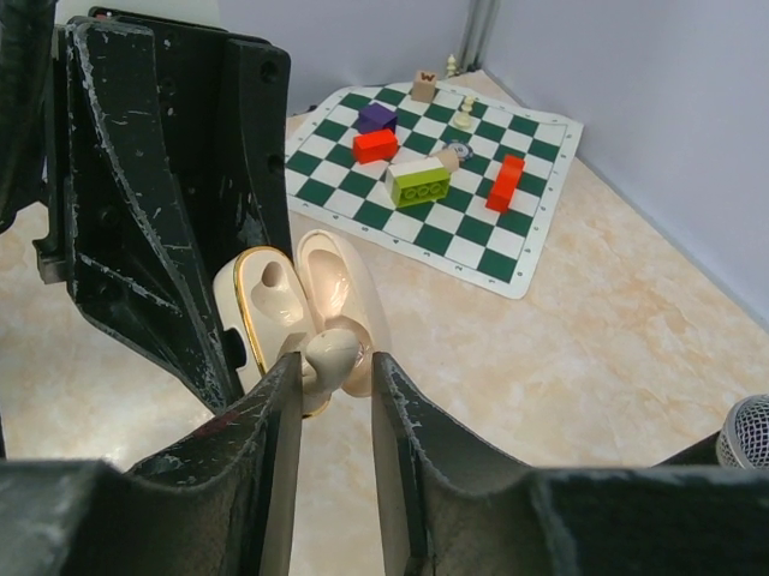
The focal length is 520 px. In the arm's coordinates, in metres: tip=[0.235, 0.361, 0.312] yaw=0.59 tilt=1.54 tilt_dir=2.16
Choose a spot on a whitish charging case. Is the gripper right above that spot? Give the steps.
Whitish charging case: pixel (285, 300)
Where the gripper would land: (337, 363)
Offset right in the picture ≈ -0.016 m
Offset up in the picture ≈ 0.019 m
Picture right, in the arm's axes = (cos(yaw), sin(yaw)) = (cos(0.59), sin(0.59)) = (0.831, 0.556)
Picture up, in the arm's axes = (-sin(yaw), cos(yaw)) = (-0.556, 0.831)
Move = offset right × picture right + offset up × picture up = -0.016 × (0.831, 0.556) + 0.019 × (-0.556, 0.831) = (-0.024, 0.007) m
New position = tip + move = (0.235, 0.361) + (-0.024, 0.007) = (0.211, 0.368) m
Distance to move = √((-0.024)² + 0.007²) = 0.025 m
Lined up (within 0.02 m)? 0.025 ≥ 0.02, so no
